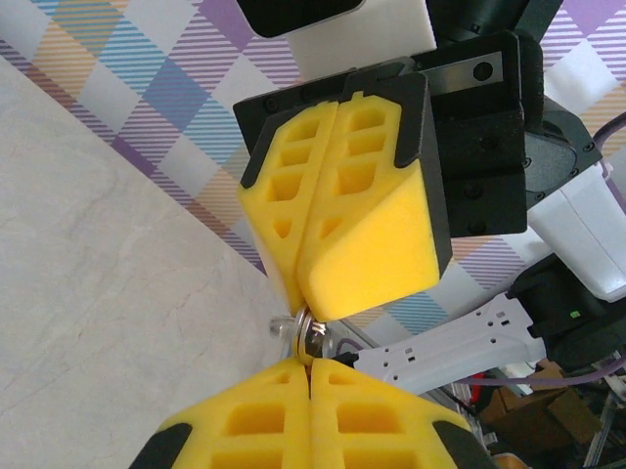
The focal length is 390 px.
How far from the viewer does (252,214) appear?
97mm

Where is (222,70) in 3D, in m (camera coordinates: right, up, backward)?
(-0.137, 0.267, -0.618)

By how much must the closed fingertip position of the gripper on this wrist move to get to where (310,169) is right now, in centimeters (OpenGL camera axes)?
(0.0, 5.2, -0.6)

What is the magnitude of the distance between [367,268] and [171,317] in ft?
1.552

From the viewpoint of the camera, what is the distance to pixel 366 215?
0.264 feet

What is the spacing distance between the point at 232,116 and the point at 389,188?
0.617 meters

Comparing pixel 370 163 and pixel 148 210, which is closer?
pixel 370 163

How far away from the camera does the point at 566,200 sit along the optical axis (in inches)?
10.15

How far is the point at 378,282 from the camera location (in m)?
0.087

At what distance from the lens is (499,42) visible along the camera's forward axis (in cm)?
12.0

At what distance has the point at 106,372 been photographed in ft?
1.313

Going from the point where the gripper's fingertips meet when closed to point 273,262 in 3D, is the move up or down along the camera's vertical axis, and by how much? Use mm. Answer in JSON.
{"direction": "up", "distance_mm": 29}

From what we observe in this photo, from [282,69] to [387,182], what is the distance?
0.582 m

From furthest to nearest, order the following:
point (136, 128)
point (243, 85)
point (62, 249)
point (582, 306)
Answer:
point (136, 128), point (243, 85), point (62, 249), point (582, 306)

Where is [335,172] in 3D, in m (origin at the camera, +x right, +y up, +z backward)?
(0.007, 0.016, -0.094)

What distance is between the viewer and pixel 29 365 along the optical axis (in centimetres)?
35.6

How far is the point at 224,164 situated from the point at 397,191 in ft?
2.113

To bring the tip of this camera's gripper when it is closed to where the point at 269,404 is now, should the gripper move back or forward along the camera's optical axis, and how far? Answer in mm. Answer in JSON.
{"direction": "back", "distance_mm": 23}

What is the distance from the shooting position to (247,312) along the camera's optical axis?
0.614 meters

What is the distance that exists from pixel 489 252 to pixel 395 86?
678mm

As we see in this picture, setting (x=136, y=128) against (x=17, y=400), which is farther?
(x=136, y=128)

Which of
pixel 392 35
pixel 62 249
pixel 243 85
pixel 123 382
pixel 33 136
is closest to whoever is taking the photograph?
pixel 392 35

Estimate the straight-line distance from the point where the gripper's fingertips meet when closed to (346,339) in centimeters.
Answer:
69.1

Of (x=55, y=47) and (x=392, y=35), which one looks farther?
(x=55, y=47)

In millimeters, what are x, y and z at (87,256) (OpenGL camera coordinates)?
(-273, -26, -473)

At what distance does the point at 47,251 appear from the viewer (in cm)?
44.0
